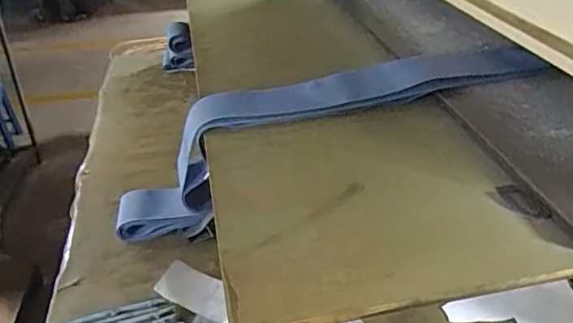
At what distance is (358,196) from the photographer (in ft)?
2.67

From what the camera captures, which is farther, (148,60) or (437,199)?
(148,60)

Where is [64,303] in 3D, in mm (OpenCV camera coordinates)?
(-422, 271, 1032)

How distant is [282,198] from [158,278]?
27.7 cm

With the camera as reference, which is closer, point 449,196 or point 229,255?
point 229,255

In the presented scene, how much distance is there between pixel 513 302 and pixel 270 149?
20.08 inches

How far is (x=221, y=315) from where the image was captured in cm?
94.1

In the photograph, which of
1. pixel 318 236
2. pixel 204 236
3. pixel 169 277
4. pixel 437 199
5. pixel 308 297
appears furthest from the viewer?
pixel 204 236

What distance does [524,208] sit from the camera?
0.76m

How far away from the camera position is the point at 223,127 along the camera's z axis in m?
1.06

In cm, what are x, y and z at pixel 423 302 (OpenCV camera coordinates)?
(15.9, 16.4, 63.3)

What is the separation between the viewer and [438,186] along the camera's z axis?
2.820 ft

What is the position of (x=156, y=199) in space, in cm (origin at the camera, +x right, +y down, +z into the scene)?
(-28.9, 8.4, 120.3)

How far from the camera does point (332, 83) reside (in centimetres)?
103.9

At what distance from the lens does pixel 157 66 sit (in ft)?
7.68

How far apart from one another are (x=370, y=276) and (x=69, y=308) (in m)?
0.65

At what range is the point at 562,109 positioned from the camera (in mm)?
956

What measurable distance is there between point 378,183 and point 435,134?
0.20m

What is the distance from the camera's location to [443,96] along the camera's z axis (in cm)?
106.8

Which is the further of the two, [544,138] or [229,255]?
[544,138]

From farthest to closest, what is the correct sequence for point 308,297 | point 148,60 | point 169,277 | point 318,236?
1. point 148,60
2. point 169,277
3. point 318,236
4. point 308,297

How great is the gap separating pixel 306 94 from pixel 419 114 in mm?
225

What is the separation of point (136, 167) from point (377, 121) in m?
0.80
